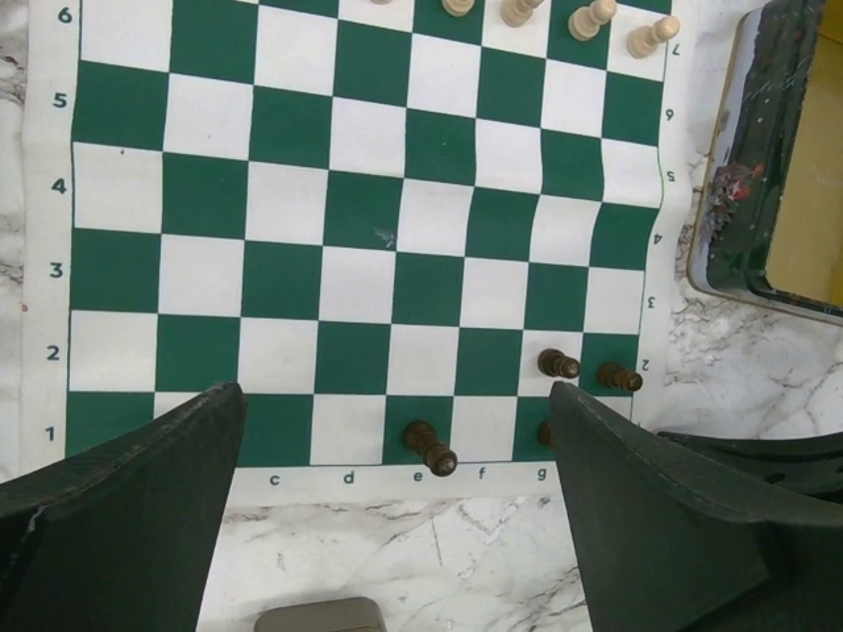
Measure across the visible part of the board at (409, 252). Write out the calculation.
Real size ≈ 33.1 cm
Edge pixels: (27, 252), (673, 252)
Size in pixels = 673 - 27 = 646 px
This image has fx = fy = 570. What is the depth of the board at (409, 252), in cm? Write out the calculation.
Depth = focal length × real size / size in pixels = 570 × 33.1 / 646 = 29.2 cm
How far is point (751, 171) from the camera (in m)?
0.304
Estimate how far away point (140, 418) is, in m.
0.265
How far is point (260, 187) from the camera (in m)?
0.270
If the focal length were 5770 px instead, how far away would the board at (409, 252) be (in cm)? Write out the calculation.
Depth = focal length × real size / size in pixels = 5770 × 33.1 / 646 = 295.6 cm
